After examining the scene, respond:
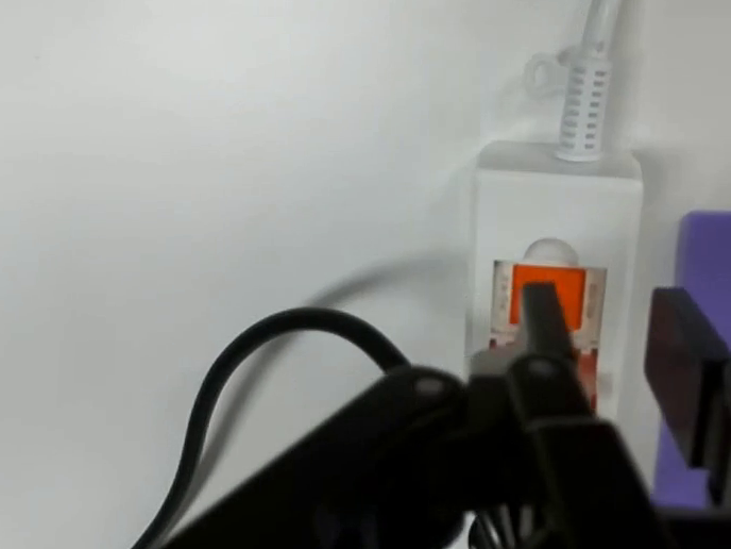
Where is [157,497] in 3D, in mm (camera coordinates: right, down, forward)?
(-84, 92, 339)

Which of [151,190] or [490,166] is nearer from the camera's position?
[490,166]

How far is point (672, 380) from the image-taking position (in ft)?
0.477

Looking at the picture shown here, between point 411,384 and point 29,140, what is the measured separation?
22.0cm

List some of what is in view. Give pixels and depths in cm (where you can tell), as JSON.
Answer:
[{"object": "orange switch", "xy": [573, 282]}, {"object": "worktop", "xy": [103, 130], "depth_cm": 28.2}, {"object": "extension cord", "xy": [558, 208]}]

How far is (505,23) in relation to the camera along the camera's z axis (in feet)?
0.777

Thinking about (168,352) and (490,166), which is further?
(168,352)

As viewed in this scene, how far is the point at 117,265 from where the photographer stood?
0.988ft

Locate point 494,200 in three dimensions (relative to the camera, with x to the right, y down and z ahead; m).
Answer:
(0.037, -0.021, 0.218)

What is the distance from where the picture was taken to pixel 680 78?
230mm

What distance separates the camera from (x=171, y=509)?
13.02 inches

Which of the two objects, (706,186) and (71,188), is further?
(71,188)

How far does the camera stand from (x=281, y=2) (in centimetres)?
25.1

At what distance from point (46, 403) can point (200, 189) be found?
11.7cm

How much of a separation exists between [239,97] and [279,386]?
0.358ft

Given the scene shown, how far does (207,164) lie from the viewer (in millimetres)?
278

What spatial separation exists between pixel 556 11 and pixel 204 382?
7.19 inches

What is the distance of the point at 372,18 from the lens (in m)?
0.246
